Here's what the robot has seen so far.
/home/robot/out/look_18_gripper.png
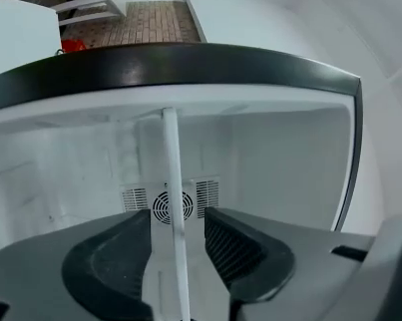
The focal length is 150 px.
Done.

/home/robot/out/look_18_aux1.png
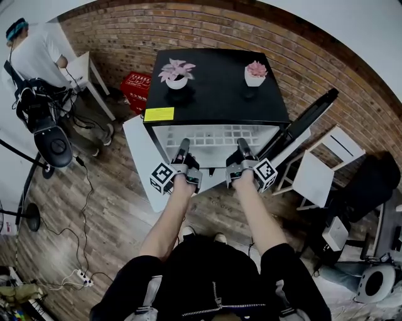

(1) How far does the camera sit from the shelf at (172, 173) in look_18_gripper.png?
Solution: 8.5 centimetres
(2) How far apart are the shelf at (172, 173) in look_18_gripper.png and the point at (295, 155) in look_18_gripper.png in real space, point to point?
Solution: 14.4 centimetres
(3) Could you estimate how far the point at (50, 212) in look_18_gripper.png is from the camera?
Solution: 21.0 centimetres
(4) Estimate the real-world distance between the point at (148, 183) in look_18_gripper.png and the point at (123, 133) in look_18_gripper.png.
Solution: 10.6 centimetres
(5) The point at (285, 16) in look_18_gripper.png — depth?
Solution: 136.9 centimetres
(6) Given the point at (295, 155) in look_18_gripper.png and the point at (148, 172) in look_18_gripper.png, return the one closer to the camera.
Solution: the point at (295, 155) in look_18_gripper.png
